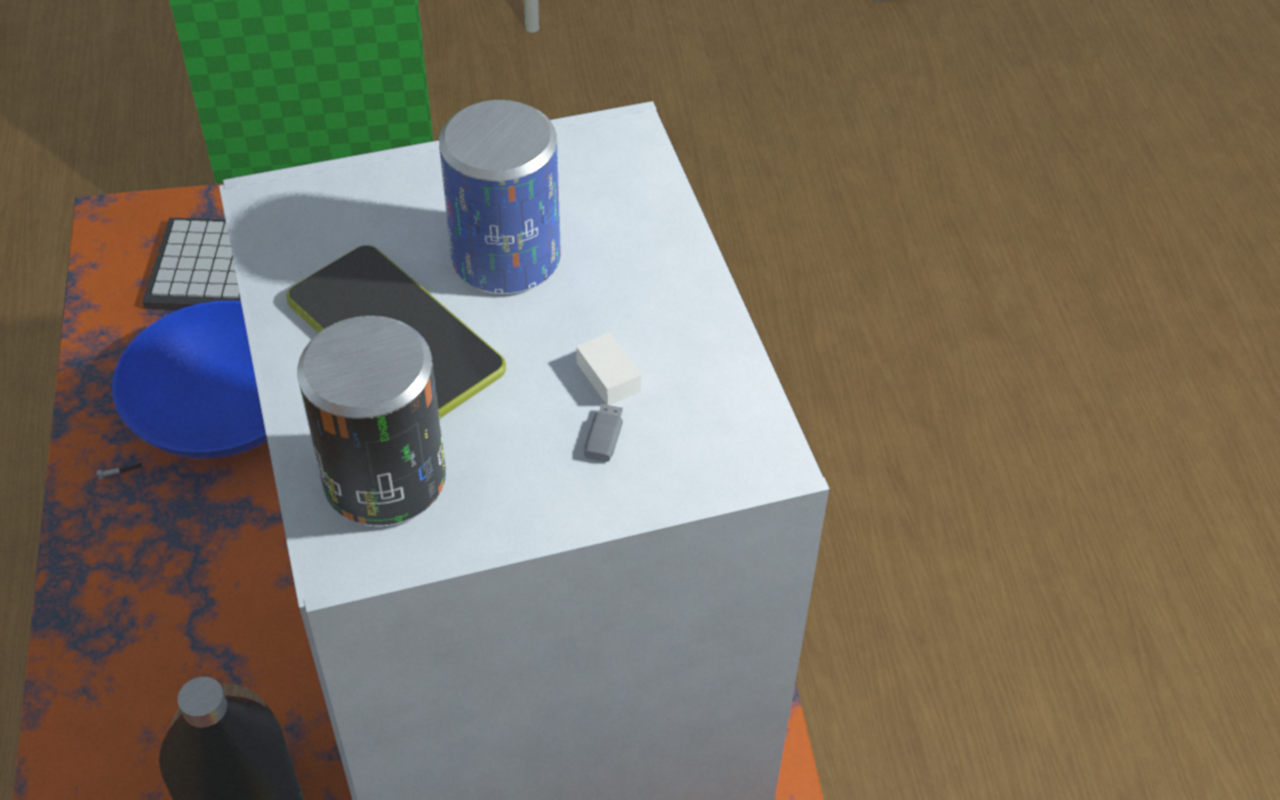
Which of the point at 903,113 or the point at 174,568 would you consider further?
the point at 903,113

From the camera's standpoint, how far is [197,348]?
1688mm

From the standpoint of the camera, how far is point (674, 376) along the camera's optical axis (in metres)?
1.03

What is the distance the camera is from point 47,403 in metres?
2.64

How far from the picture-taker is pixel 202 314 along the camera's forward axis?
1684mm

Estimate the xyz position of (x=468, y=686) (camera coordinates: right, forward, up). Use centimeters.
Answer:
(-10.9, 103.3, -18.2)

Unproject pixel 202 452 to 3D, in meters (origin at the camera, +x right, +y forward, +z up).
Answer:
(-0.420, 1.558, -0.050)

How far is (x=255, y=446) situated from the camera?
1.58 metres

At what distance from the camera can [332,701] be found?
3.279 ft

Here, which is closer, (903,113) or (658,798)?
(658,798)

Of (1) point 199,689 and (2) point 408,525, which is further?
(1) point 199,689

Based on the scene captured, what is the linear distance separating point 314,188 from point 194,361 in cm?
60.3

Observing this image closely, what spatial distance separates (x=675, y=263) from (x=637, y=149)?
0.12 metres

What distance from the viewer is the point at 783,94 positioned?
10.360ft

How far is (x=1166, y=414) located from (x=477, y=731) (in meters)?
1.86

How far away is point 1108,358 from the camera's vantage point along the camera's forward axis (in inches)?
107.71

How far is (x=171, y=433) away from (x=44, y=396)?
1141 millimetres
